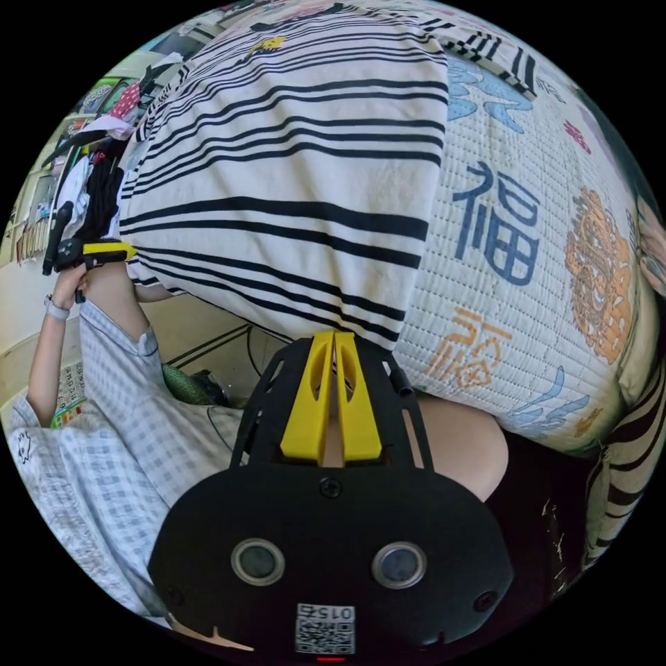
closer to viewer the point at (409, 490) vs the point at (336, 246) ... point at (409, 490)
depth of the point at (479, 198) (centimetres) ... 9.8
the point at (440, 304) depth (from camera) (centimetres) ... 12.9
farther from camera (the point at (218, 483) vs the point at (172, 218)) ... point at (172, 218)
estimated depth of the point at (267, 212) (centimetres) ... 14.6
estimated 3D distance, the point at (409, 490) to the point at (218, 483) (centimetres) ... 5.5
